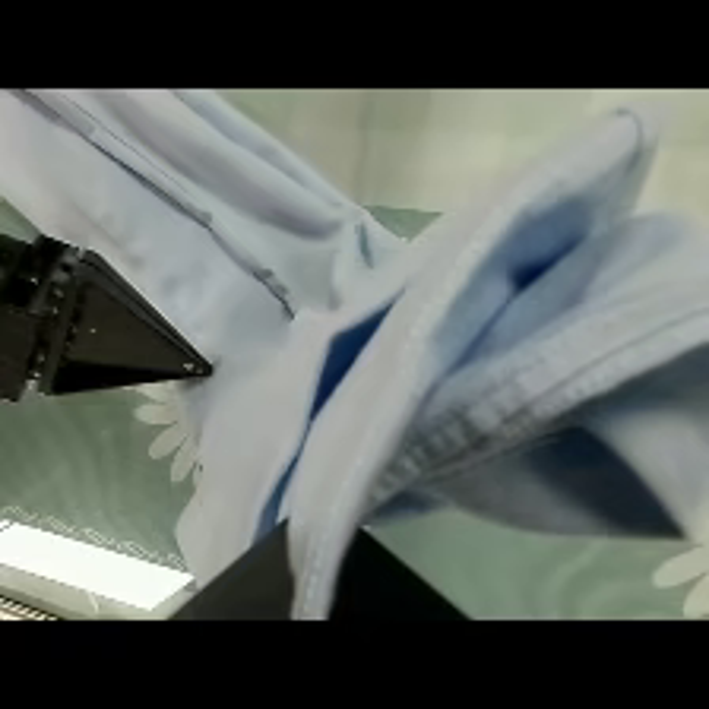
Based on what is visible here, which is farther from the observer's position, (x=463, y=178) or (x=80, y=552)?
(x=80, y=552)

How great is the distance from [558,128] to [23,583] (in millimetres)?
483

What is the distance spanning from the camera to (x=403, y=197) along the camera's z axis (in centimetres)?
40.1

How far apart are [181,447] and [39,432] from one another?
0.120 m

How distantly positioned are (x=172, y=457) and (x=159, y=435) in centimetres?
1.7

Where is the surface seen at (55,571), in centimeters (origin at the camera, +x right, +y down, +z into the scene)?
(-19.0, 13.2, 54.5)

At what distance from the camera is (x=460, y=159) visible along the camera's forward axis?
38.6cm

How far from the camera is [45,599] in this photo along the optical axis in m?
0.553

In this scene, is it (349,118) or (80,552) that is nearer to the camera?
(349,118)

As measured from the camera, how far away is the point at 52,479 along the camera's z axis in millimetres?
532

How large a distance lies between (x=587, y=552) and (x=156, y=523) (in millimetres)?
278

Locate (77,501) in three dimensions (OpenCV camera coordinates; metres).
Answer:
(-0.167, 0.077, 0.526)

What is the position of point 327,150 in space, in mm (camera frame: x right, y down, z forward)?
(11, -139, 412)

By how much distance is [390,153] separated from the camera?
0.400 m

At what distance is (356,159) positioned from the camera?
16.02 inches

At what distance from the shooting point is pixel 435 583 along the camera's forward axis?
0.432 metres

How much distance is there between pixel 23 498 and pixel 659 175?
46.7cm

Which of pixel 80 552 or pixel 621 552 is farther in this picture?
pixel 80 552

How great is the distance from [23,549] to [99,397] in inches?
5.72

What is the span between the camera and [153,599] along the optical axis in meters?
0.515

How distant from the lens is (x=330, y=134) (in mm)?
410
